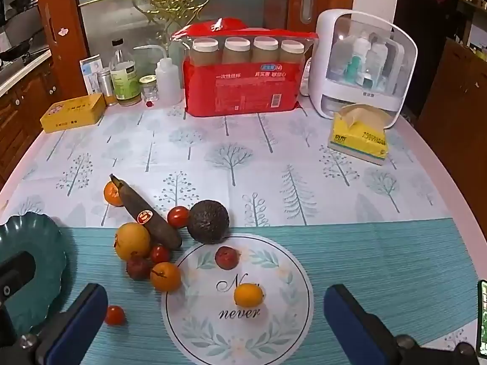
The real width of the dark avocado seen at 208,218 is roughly 6 cm.
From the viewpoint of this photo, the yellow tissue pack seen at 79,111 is 58 cm away.
